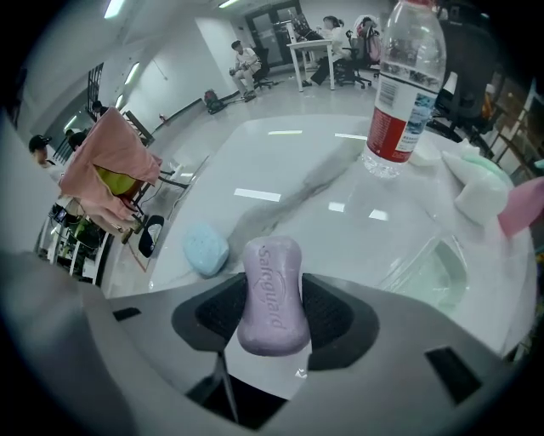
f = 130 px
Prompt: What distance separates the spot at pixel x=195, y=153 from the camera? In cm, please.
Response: 137

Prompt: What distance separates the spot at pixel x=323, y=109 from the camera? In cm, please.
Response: 111

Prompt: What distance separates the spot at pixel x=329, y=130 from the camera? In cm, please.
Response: 23

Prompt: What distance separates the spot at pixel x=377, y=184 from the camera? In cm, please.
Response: 15

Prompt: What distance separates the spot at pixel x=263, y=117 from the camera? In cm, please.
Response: 132

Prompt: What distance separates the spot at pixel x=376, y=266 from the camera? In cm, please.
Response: 11

